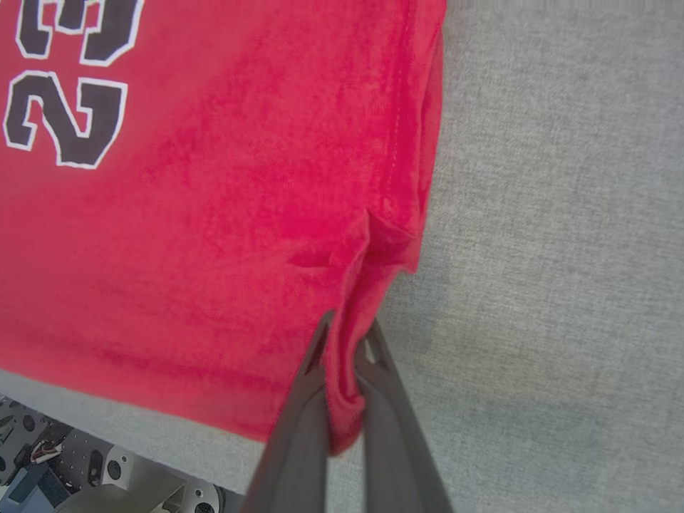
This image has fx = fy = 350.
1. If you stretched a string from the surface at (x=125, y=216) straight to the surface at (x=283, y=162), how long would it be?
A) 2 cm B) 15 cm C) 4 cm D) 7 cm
D
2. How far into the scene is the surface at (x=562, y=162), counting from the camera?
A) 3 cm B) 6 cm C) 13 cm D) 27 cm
C
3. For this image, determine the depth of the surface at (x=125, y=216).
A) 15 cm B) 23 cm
A
